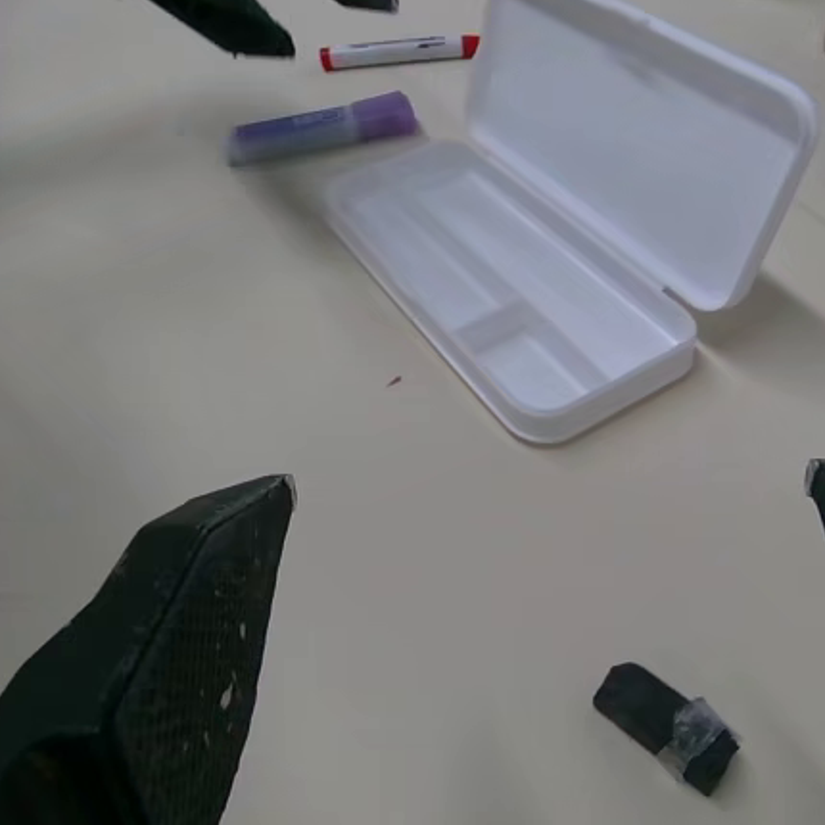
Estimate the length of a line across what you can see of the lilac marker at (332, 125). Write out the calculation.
Actual span ≈ 10.7 cm
Edge pixels: (229, 145), (412, 111)
Span in pixels = √((412 - 229)² + (145 - 111)²) = 186 px
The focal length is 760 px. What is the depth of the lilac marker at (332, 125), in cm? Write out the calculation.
Depth = focal length · actual span / span in pixels = 760 · 10.7 / 186 = 43.7 cm
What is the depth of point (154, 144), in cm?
45.1
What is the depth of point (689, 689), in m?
0.220
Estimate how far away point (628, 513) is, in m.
0.264
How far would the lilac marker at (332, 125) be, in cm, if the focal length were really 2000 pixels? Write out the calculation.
Depth = focal length · actual span / span in pixels = 2000 · 10.7 / 186 = 115.1 cm
